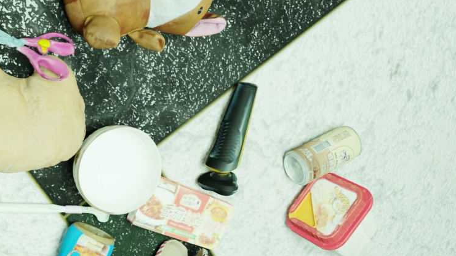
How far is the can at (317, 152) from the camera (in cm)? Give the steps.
Edge pixels: (286, 173), (359, 136)
Real span: about 12.9 cm
Apparent span = sqrt((359 - 286)^2 + (173 - 136)^2) = 82 px
Focal length: about 560 px
Distance from the camera = focal length * real span / apparent span = 560 * 12.9 / 82 = 88.1 cm
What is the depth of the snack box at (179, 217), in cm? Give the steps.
Edge pixels: (128, 212), (216, 246)
Real span: about 13.7 cm
Apparent span = sqrt((216 - 128)^2 + (246 - 212)^2) = 94 px
Distance from the camera = focal length * real span / apparent span = 560 * 13.7 / 94 = 81.6 cm
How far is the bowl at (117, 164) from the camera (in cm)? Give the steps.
Edge pixels: (117, 125), (117, 214)
Real span: about 11.5 cm
Apparent span = 214 - 125 = 89 px
Distance from the camera = focal length * real span / apparent span = 560 * 11.5 / 89 = 72.4 cm
